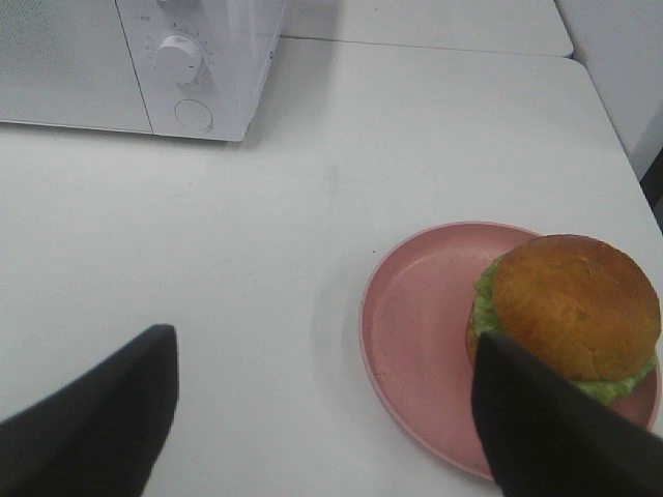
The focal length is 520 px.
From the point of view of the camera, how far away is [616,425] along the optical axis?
3.26 inches

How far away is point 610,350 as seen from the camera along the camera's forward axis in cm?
29.1

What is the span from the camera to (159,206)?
46.7 cm

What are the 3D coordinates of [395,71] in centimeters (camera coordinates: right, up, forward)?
(7.5, 18.7, 61.8)

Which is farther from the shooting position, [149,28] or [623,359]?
[149,28]

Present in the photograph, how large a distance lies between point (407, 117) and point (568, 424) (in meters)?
0.504

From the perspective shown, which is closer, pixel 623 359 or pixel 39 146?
pixel 623 359

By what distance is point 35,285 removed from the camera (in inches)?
16.09

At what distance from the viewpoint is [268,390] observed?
1.171 feet

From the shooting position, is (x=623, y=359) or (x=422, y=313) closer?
(x=623, y=359)

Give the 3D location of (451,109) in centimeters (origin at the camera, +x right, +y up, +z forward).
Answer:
(13.1, 13.3, 57.4)

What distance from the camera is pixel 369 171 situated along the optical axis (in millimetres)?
505

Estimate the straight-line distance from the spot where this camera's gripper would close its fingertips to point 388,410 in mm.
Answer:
223

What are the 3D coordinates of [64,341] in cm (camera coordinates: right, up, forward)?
(-19.3, -8.1, 37.8)

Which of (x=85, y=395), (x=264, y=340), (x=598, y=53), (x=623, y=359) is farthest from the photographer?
(x=598, y=53)

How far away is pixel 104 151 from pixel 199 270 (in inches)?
7.23

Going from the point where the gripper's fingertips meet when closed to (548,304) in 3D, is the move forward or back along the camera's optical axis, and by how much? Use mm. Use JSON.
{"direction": "forward", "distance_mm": 187}

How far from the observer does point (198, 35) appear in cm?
42.6

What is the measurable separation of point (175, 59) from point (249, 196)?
13.1 centimetres

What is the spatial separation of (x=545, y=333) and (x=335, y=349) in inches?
5.72

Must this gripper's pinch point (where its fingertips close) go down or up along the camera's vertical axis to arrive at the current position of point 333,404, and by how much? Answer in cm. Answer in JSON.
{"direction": "down", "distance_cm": 8.7}

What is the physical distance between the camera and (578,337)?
29.6 centimetres

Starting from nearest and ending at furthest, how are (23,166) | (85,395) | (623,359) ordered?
1. (85,395)
2. (623,359)
3. (23,166)

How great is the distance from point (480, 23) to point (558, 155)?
0.261 metres

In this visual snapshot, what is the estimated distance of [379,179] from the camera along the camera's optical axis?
0.498 metres

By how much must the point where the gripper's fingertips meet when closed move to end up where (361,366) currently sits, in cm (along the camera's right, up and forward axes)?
(2.0, -6.7, 25.0)

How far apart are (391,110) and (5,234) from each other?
1.272 feet
